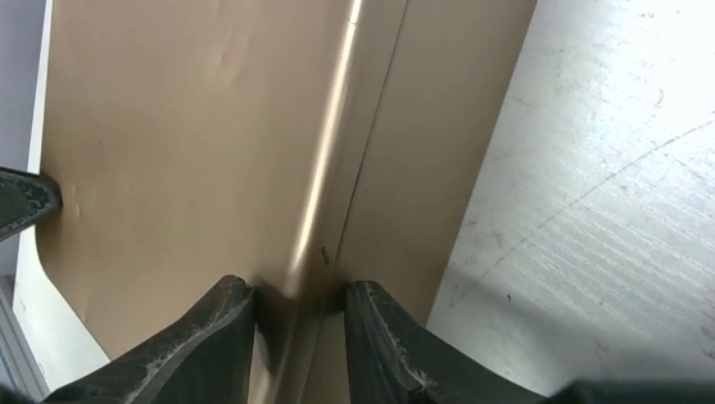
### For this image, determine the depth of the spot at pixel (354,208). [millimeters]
132

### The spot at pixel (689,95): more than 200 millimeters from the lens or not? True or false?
False

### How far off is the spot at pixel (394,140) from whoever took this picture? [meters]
0.134

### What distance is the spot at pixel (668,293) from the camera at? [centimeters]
13.7

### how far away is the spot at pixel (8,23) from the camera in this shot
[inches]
17.8

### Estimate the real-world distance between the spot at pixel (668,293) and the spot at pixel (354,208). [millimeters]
77

